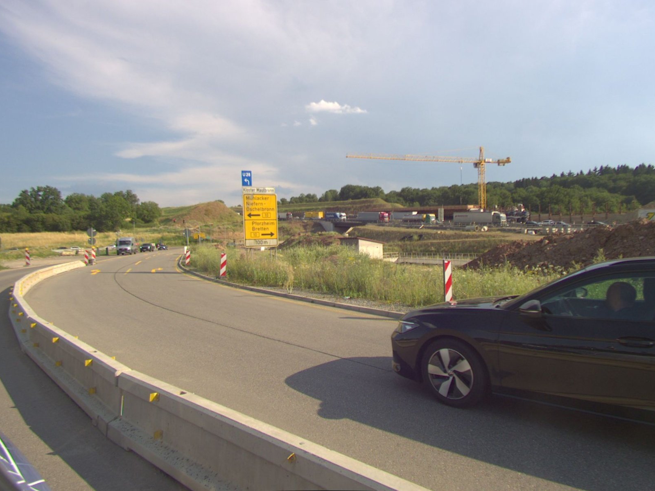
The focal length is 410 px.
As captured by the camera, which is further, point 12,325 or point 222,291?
point 222,291

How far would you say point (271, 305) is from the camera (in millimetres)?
11409

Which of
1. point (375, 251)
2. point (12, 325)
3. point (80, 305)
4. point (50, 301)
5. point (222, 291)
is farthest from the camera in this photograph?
point (375, 251)

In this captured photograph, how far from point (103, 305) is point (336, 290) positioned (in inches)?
274

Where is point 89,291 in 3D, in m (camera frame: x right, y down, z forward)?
(-8.84, 1.67, 15.11)

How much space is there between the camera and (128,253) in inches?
2390

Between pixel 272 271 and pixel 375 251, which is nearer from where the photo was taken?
pixel 272 271

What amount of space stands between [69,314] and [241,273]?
999 centimetres

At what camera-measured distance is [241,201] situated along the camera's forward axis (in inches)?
903

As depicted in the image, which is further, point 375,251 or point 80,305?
point 375,251

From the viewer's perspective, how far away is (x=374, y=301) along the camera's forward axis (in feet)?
38.0

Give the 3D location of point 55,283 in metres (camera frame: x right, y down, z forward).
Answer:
(-12.48, 1.70, 18.71)

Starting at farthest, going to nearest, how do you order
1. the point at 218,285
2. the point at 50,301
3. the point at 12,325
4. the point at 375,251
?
the point at 375,251
the point at 218,285
the point at 50,301
the point at 12,325

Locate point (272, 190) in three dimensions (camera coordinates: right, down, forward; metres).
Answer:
(-3.24, -3.11, 23.84)

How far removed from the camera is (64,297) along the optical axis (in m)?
13.4

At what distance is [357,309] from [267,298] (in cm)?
375

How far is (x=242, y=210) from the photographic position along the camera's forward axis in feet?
75.4

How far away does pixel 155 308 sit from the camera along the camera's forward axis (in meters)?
11.0

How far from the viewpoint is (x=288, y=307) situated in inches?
436

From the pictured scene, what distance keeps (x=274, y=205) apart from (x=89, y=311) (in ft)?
47.8

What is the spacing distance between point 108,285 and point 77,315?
884cm

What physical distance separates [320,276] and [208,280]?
713cm

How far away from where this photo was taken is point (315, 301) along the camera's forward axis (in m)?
11.7
